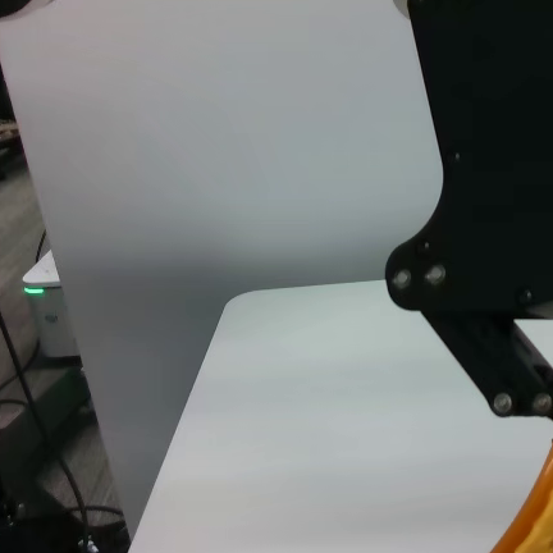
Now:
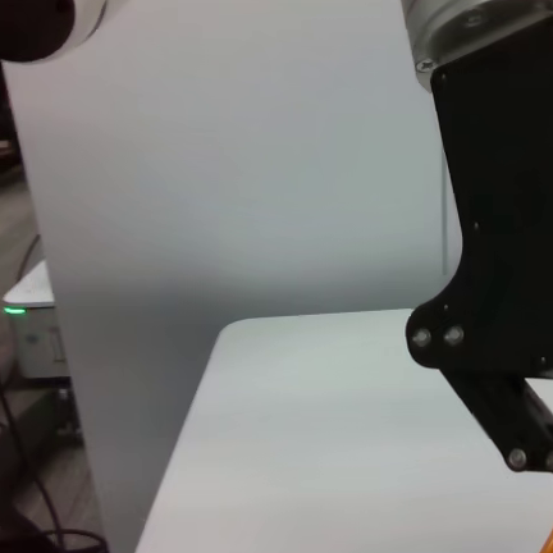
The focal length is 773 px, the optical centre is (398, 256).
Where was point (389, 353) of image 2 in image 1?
[396, 322]
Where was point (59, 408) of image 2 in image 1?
[80, 387]
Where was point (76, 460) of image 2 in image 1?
[98, 437]
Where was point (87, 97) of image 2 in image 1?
[80, 68]
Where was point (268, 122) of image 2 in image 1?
[265, 87]
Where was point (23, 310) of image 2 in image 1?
[42, 290]
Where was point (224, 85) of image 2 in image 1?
[219, 50]
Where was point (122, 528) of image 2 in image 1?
[137, 503]
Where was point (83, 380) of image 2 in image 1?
[91, 358]
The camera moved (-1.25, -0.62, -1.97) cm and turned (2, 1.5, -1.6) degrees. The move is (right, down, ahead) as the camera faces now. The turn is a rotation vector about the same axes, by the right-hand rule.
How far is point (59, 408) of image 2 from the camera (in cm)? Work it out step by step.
Match in image 1: (80, 387)
Lens distortion: small
Without the rotation = (80, 387) rotated by (-2, -1.5, 1.6) degrees = (50, 407)
Parallax in x = 50 - 59 = -9 px, too small to triangulate
Estimated depth ≈ 182.7 cm
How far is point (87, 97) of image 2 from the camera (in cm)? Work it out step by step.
Match in image 1: (80, 68)
Lens distortion: small
Without the rotation = (80, 68) rotated by (-2, -1.5, 1.6) degrees = (64, 85)
Parallax in x = 64 - 87 = -23 px
Pixels from centre = 64 - 398 = -334 px
Depth = (focal length × move right - pixels from centre × move ahead) / parallax = (773 × (-1.25) - (-334) × (-1.97)) / (-23) = (-966.25 - 657.98) / (-23) = -1624.23 / (-23) = 70.6 cm
